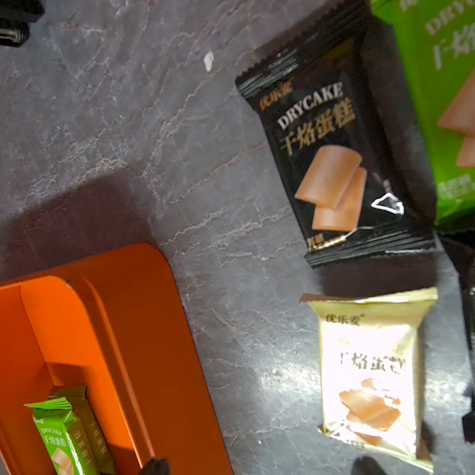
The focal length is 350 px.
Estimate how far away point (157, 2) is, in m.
0.170
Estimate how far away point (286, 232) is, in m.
0.172
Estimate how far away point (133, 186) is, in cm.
21.2
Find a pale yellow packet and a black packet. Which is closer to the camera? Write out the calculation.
Pale yellow packet: at (370, 339), depth: about 15.0 cm
Black packet: at (315, 73), depth: about 13.0 cm
Compare the depths: 13.0 < 15.0
Closer to the camera: black packet
